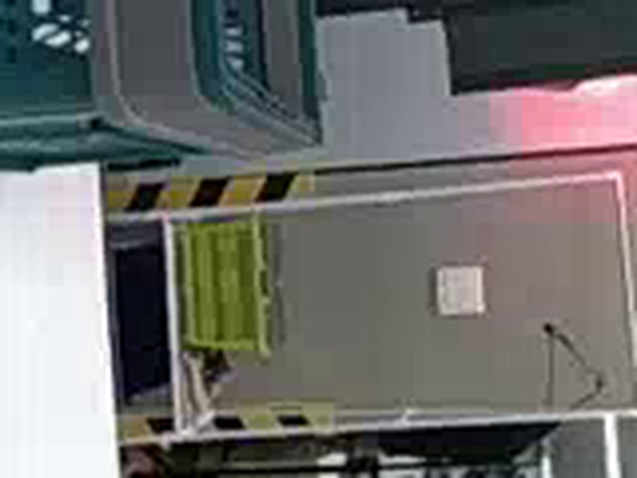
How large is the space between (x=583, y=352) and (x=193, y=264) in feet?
3.431

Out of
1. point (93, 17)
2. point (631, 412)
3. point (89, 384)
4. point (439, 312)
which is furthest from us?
point (439, 312)

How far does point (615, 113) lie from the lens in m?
2.323

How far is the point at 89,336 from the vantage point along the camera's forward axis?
0.822m

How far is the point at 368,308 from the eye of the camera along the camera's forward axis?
238.8 cm

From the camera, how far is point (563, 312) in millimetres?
2306

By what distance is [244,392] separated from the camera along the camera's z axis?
8.041ft

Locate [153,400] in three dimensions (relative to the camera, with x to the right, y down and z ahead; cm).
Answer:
(-43.4, 42.1, 230.6)

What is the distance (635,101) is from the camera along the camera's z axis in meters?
2.312

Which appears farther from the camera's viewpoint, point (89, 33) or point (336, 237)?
point (336, 237)

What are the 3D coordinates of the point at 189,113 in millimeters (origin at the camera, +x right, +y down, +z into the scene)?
(-58, -57, 389)

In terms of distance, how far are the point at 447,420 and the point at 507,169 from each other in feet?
2.269

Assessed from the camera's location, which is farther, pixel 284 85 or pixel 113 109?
pixel 284 85

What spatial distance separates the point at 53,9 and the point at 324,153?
6.754 ft

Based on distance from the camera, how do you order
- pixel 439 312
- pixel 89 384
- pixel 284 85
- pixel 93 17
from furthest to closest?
pixel 439 312, pixel 89 384, pixel 284 85, pixel 93 17

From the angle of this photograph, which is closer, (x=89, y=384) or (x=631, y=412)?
(x=89, y=384)

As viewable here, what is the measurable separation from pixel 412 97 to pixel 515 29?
75.9cm

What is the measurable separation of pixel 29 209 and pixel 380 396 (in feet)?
5.820

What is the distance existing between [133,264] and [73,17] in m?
1.933

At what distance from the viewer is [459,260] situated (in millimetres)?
2352

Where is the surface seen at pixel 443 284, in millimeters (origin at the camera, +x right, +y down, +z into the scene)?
(340, 122, 2357)

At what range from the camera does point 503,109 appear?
2.367 meters

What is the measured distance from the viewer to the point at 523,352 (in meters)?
2.323
